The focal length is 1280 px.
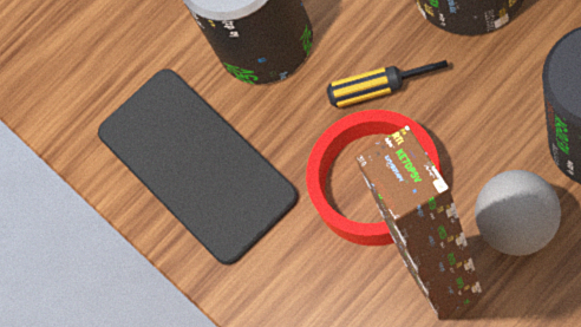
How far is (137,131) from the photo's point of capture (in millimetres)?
952

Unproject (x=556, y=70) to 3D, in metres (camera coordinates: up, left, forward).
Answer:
(0.058, -0.165, 0.785)

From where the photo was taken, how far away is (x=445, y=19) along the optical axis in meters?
0.910

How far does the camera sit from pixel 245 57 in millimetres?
907

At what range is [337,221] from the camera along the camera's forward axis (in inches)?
34.39

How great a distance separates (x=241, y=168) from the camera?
92.2 cm

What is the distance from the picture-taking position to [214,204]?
0.916 meters

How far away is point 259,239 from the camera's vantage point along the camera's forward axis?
2.964ft

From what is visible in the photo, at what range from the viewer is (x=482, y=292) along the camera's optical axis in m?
0.857

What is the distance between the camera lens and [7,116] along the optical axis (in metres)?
0.991
